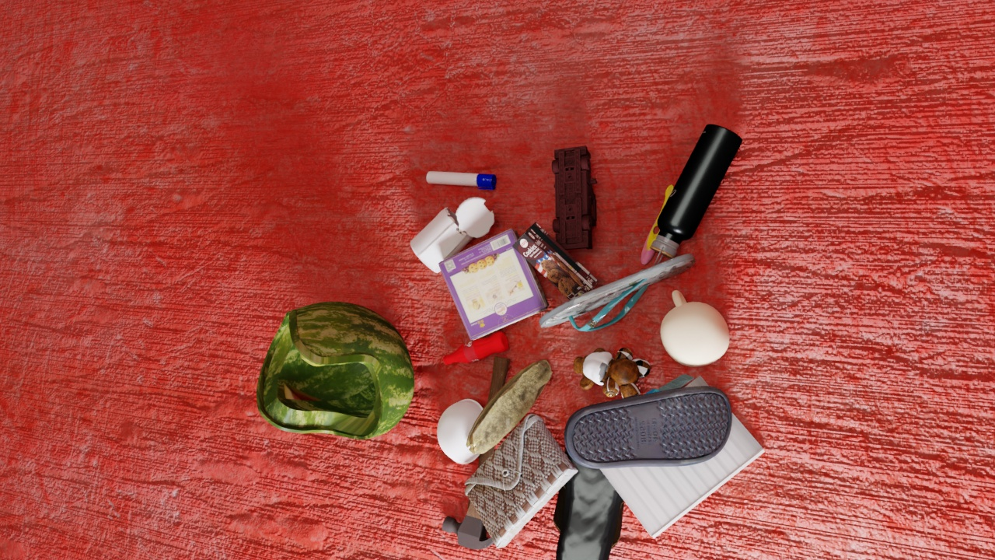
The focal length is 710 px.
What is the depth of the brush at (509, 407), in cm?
117.4
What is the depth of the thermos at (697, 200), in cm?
111.6
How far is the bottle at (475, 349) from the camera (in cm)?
124.3
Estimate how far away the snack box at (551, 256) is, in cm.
116.3
